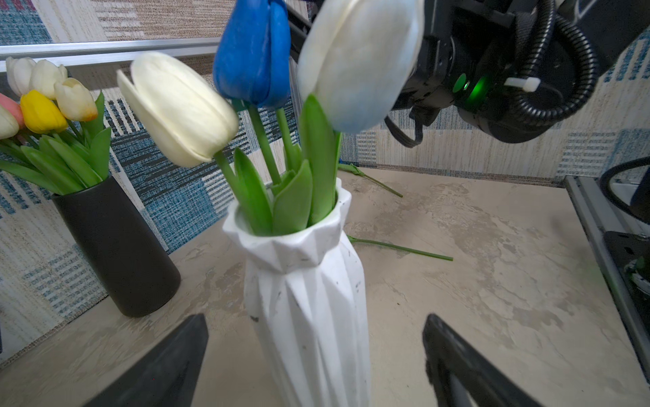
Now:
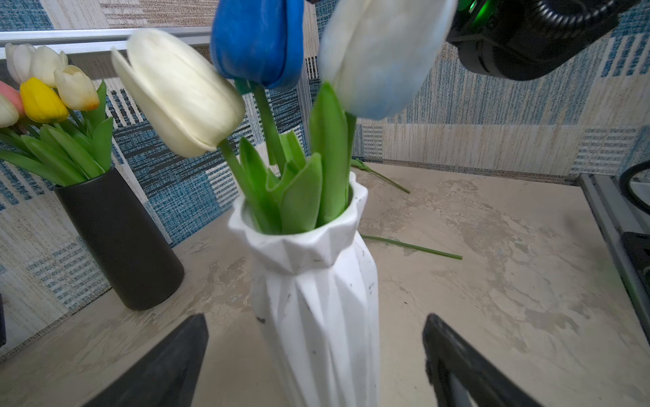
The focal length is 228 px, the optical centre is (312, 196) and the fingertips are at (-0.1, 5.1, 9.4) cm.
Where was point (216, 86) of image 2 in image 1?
[211, 104]
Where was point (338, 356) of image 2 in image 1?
[326, 351]
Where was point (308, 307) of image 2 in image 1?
[298, 304]
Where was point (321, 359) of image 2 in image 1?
[311, 354]
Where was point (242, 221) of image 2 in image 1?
[236, 225]
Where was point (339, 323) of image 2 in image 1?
[327, 319]
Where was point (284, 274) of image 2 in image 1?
[275, 273]
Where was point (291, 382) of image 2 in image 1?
[284, 378]
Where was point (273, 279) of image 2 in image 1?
[264, 278]
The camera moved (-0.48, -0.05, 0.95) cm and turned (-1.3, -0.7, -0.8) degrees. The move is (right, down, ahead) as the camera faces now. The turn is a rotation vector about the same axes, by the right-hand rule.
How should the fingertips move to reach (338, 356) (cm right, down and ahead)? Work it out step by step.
Match in image 1: (326, 351)
Lens distortion: small, but non-square pixels can throw off triangulation
Depth ~ 12.1 cm
Right of the camera ~ 1.4 cm
Down from the camera ~ 8.0 cm
Offset = (right, down, depth) - fingertips = (1.4, 8.0, 12.1) - (-0.1, 5.1, 9.4) = (1.5, 2.9, 2.7) cm
Between the fingers? no
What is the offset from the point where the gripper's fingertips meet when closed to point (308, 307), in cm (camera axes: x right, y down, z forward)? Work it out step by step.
Match in image 1: (298, 304)
Lens distortion: small
Corrected for the turn = (298, 304) rotated by (1.3, 0.7, 0.8) degrees = (299, 297)
Parallax in y = 297 - 307 = -10 px
Pixels from centre = 297 - 196 = 101 px
Depth = (focal length * move down - pixels from centre * move ahead) / parallax = (228 * (-0.05) - 101 * 0.95) / (-10) = (-11.4 - 95.95) / (-10) = -107.35 / (-10) = 10.7 cm
Right of the camera ~ -0.2 cm
Down from the camera ~ 4.9 cm
Offset = (right, down, depth) - fingertips = (-0.2, 4.9, 10.7) - (-0.1, 5.1, 9.4) = (-0.1, -0.2, 1.3) cm
Between the fingers? maybe
